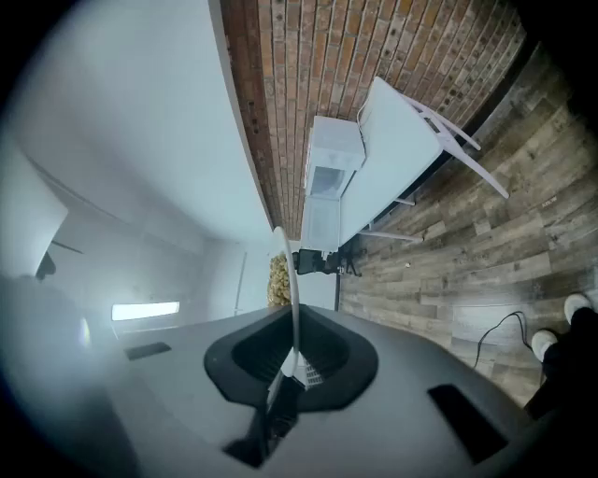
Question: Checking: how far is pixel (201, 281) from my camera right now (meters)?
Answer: Depth: 2.72 m.

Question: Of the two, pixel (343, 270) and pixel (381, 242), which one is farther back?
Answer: The more distant is pixel (343, 270).

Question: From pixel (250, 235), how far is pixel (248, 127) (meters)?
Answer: Roughly 1.99 m.

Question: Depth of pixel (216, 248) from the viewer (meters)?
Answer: Somewhere near 2.98 m.

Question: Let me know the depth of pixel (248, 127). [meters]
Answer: Looks like 0.75 m.

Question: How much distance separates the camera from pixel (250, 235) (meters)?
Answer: 2.54 m, roughly.

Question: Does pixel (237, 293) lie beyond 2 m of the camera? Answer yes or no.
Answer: Yes

